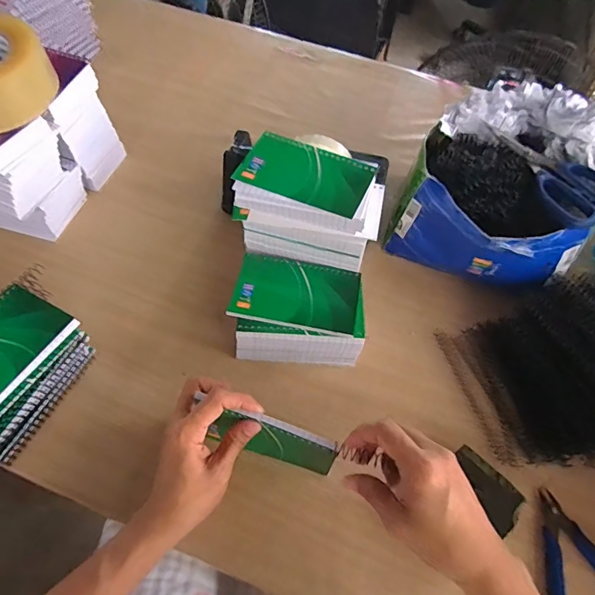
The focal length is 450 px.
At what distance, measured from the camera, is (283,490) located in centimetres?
43.1

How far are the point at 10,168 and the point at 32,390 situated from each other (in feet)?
0.814

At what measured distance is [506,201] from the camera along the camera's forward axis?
18.43 inches

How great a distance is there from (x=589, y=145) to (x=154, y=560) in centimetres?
60.0

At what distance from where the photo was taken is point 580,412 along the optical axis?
0.453m

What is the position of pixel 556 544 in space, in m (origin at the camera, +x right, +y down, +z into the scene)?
(0.235, 0.224, 0.409)

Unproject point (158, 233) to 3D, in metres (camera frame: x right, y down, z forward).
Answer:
(-0.188, -0.086, 0.609)

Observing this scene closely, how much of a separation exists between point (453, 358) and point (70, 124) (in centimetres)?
53.7

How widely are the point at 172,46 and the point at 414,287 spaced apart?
659 millimetres

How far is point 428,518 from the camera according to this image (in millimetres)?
303

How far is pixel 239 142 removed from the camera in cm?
56.7

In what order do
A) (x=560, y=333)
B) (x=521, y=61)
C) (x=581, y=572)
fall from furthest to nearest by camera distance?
1. (x=521, y=61)
2. (x=560, y=333)
3. (x=581, y=572)

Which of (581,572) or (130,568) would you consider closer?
(130,568)

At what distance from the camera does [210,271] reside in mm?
576

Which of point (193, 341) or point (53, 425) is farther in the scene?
point (193, 341)

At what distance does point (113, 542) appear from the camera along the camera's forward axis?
35.2cm

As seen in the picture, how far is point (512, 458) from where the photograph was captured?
17.82 inches

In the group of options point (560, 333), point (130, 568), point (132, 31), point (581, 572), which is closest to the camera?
point (130, 568)

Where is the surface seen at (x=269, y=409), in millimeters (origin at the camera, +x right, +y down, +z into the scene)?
(-29, 114, 455)

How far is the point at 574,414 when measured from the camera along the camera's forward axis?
45.7cm

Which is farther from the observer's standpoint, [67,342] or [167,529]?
[67,342]

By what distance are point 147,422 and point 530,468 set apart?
391mm

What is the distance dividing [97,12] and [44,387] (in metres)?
0.818
